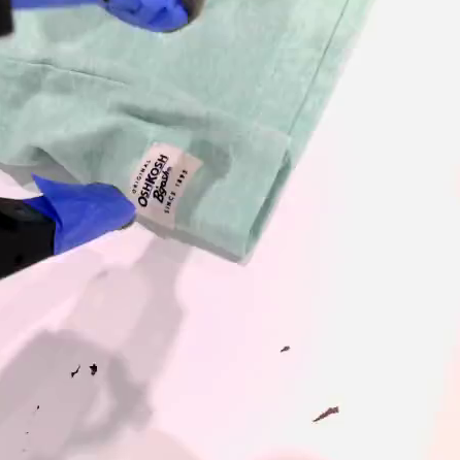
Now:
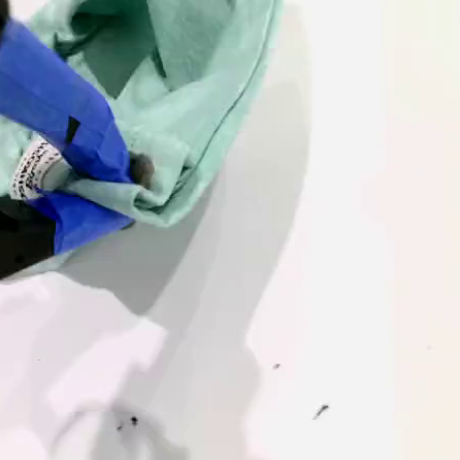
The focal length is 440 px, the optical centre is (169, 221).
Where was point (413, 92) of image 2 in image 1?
out of view
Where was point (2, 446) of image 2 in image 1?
out of view
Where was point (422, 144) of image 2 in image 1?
out of view
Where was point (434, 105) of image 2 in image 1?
out of view
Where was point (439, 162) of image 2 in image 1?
out of view
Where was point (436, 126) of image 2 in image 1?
out of view
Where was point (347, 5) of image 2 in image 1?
out of view
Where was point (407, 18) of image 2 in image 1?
out of view
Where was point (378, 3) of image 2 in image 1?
out of view
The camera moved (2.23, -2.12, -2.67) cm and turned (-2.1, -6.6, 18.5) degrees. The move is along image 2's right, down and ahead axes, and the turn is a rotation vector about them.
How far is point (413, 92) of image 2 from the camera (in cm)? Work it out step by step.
Match in image 1: out of view, so can't triangulate
Depth by eye ≈ 13.3 cm
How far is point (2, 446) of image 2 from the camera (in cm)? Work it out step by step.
Match in image 1: out of view, so can't triangulate
Depth by eye ≈ 20.2 cm
